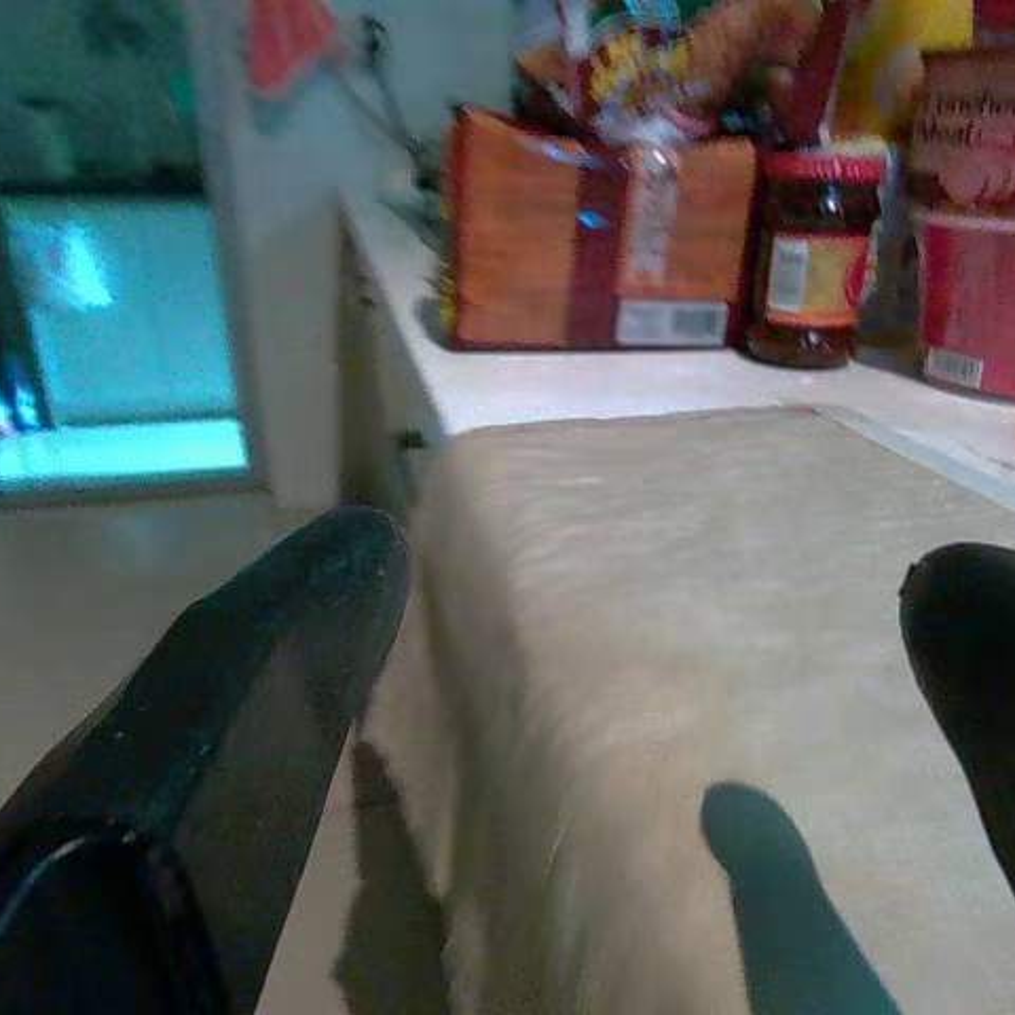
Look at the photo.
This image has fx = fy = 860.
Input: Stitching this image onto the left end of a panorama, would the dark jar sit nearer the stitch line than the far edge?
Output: Yes
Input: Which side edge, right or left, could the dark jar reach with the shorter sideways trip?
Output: Right
